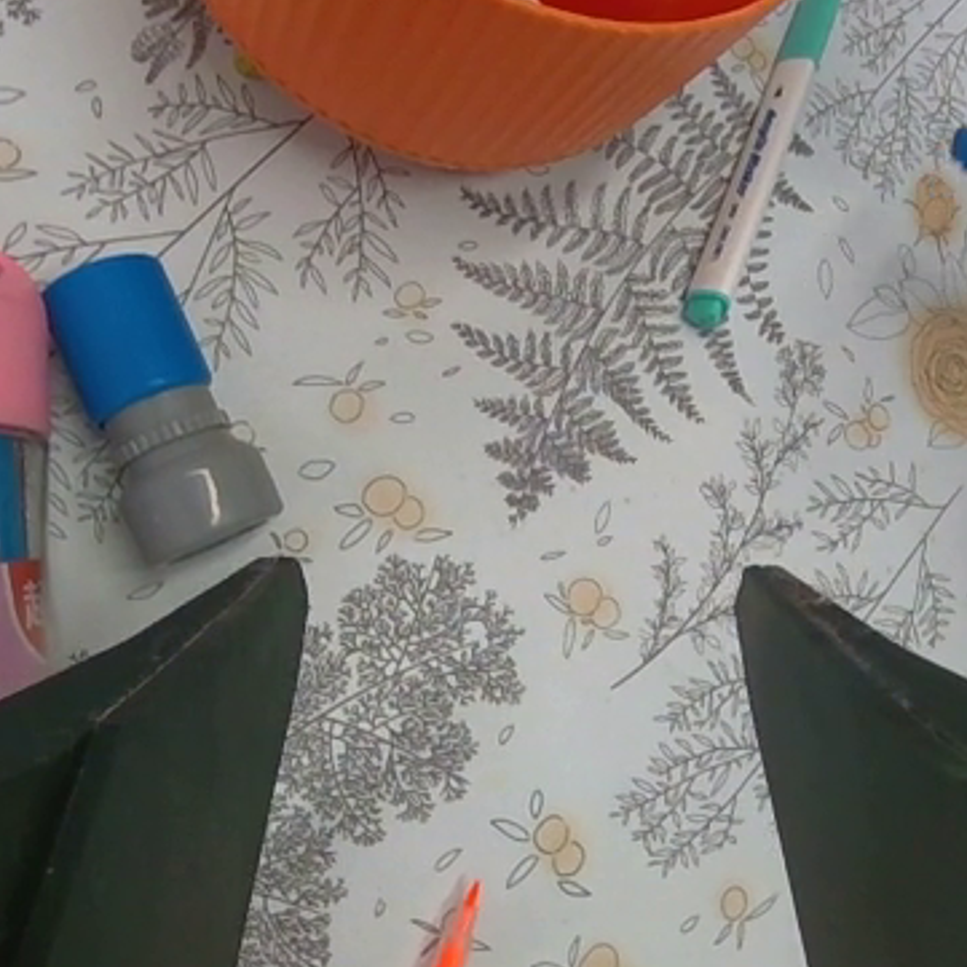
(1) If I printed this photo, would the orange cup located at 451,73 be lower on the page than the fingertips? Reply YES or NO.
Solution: NO
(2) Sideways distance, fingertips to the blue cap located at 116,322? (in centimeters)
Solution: 8.5 centimeters left
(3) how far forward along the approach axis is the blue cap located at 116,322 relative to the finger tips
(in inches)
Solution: about 3.1 inches
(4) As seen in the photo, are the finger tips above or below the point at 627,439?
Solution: below
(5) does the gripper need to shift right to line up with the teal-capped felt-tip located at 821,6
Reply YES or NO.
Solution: YES
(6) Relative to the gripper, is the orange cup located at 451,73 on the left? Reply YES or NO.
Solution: YES
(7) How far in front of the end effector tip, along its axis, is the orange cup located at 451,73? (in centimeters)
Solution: about 11.1 centimeters
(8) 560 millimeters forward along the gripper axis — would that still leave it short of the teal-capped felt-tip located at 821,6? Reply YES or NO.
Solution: NO
